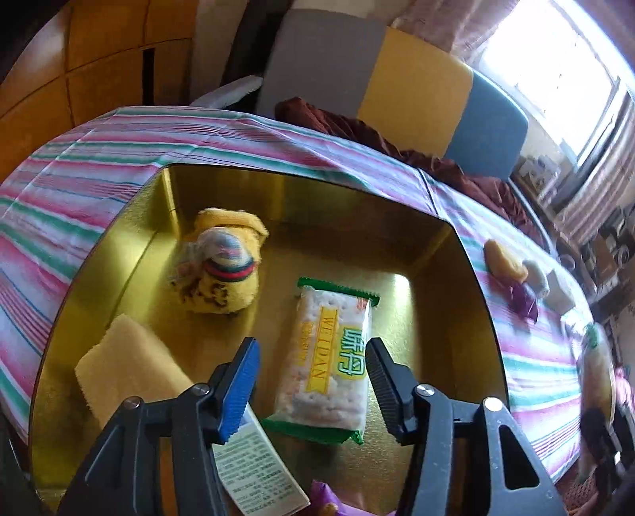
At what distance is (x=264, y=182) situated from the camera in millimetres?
191

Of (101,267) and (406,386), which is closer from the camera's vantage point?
(406,386)

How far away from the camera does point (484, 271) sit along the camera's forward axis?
0.26 m

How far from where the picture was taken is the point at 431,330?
0.624 feet

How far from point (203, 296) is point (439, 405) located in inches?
5.02

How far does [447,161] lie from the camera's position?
1.325 ft

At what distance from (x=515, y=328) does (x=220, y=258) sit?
1.077ft

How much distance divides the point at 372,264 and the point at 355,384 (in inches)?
4.75

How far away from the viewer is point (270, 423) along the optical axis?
0.371 feet

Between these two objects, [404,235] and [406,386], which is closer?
[406,386]

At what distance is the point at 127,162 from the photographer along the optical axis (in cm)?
23.4

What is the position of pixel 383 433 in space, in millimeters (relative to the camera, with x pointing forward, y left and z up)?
(135, -48, -105)

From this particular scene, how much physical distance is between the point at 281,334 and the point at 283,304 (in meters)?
0.02

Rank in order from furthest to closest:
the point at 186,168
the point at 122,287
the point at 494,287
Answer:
the point at 494,287, the point at 186,168, the point at 122,287

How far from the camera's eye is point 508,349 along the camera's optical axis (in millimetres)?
198

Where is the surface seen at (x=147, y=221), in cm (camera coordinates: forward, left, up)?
(16.5, 13.6, 4.6)

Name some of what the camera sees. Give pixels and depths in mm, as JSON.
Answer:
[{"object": "cracker packet", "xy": [326, 364], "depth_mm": 131}]

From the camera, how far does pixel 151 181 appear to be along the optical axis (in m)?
0.15
